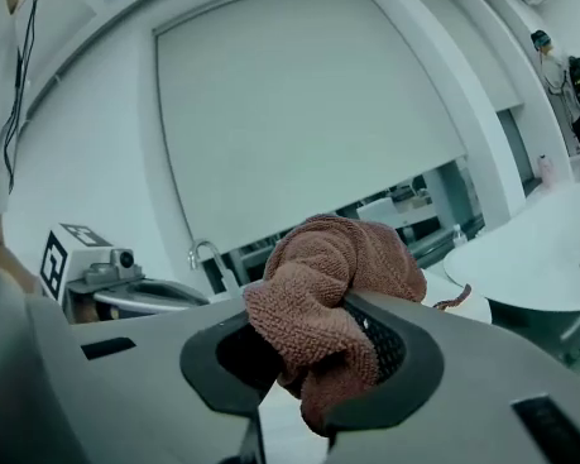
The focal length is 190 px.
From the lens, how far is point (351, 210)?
890mm

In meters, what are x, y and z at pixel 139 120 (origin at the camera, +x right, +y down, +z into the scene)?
(-0.706, -0.466, 0.667)

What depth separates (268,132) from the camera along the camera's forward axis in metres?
0.805

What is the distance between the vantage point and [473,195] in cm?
104.4

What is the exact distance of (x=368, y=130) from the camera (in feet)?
2.551

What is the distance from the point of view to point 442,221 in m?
1.244

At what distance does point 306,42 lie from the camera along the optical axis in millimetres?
725

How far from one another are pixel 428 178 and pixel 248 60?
4.831ft

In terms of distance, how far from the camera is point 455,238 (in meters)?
0.752

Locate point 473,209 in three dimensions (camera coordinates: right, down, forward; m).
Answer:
(1.352, -0.108, 1.047)

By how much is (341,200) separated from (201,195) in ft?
2.146

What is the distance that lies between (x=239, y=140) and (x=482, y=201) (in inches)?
54.42

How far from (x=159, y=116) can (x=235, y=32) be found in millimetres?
666

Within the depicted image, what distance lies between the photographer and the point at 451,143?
751 millimetres
